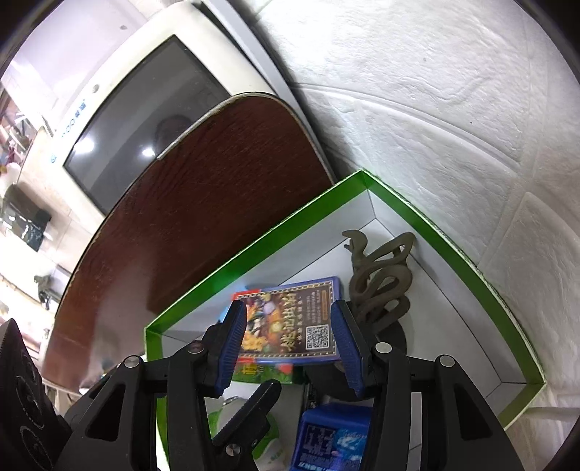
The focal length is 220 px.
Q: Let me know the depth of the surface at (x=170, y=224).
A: 149 millimetres
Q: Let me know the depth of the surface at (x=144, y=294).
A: 182 millimetres
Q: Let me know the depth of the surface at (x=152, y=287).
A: 180 millimetres
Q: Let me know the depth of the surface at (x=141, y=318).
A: 203 millimetres
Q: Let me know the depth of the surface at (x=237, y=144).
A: 128 millimetres
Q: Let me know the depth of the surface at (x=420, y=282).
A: 154 millimetres
